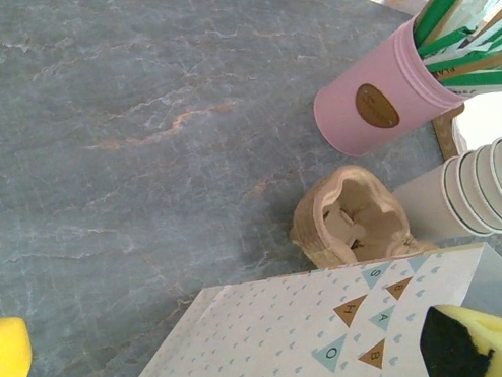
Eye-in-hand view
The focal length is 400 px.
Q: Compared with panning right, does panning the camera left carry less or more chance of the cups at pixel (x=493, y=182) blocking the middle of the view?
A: less
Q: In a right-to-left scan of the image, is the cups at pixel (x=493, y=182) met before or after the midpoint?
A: before
